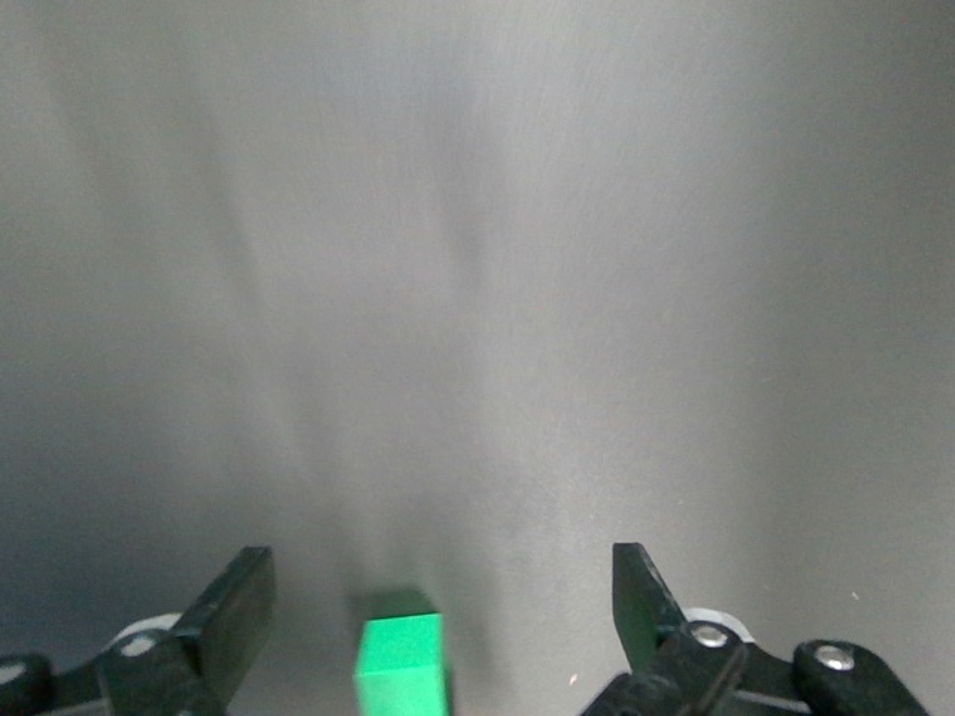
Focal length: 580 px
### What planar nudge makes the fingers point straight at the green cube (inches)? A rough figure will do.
1 inch to the left / 3 inches down

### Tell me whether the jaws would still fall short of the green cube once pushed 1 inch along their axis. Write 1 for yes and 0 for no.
1

